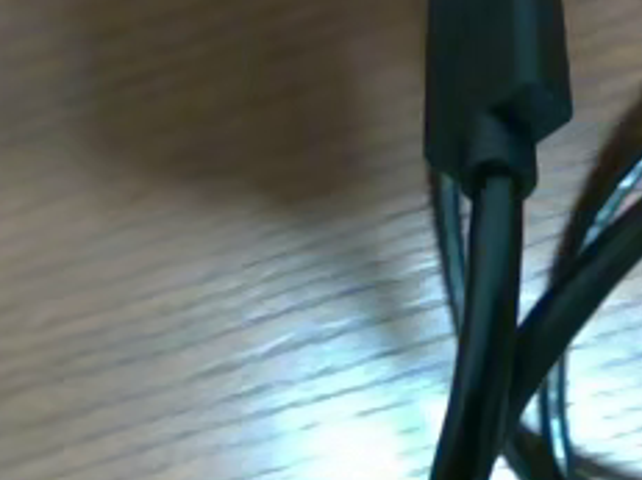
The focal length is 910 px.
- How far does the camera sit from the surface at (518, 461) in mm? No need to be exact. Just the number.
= 145
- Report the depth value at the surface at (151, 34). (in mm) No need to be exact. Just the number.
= 139
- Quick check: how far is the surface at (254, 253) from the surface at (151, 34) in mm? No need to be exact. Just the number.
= 36
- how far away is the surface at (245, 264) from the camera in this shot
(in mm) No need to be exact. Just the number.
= 146
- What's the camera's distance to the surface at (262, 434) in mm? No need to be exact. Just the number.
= 152
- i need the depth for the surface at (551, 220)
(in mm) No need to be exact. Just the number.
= 142
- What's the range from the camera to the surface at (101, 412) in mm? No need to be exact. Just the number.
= 152
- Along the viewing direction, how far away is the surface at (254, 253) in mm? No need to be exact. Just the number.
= 145
